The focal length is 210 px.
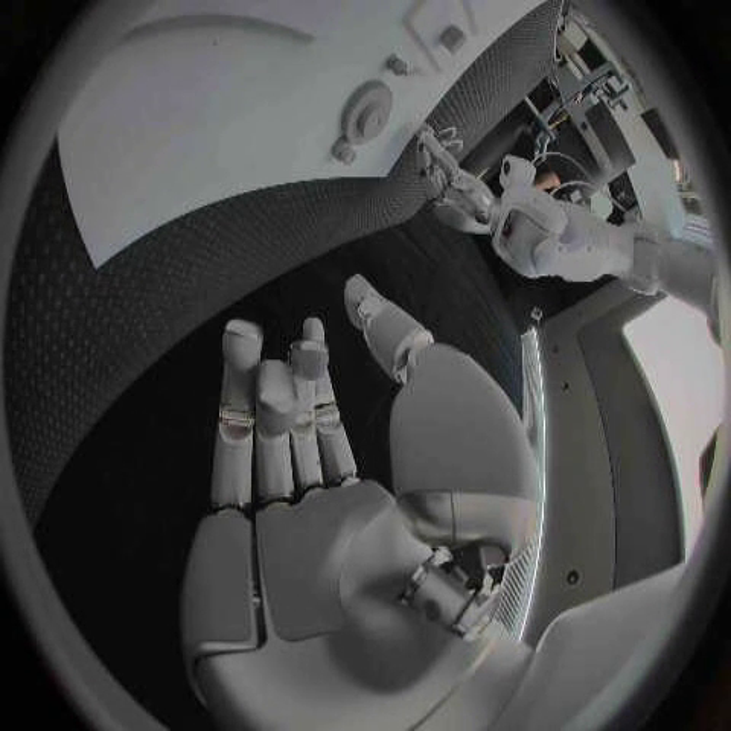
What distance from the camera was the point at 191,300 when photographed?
18.4 centimetres

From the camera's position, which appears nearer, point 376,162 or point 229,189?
point 229,189

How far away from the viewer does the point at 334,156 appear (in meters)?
0.176

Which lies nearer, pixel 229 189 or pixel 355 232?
pixel 229 189

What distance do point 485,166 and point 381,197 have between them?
130.3 cm

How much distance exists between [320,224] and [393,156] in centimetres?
15.1

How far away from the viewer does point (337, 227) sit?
355mm

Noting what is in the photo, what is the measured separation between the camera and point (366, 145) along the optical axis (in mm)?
202

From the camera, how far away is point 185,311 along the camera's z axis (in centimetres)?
18.6

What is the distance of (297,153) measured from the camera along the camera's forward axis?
14.8cm

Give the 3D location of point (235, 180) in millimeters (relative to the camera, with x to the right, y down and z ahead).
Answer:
(-100, -119, 122)

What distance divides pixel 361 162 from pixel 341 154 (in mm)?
77

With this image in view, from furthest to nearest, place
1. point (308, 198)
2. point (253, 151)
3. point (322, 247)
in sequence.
point (322, 247), point (308, 198), point (253, 151)

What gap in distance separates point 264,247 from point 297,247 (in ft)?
0.267

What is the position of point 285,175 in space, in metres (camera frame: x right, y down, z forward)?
(-0.072, -0.148, 0.161)

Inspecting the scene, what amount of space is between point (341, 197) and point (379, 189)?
0.118 metres

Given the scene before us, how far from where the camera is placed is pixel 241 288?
0.851ft

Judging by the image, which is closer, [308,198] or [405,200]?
[308,198]

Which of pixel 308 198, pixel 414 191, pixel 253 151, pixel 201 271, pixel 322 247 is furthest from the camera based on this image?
pixel 414 191

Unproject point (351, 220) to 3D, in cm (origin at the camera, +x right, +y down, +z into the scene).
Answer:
(-1.6, -23.1, 37.3)

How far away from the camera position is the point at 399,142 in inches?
9.32

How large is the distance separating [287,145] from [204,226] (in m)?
0.090

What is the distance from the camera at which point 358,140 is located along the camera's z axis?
0.533 ft
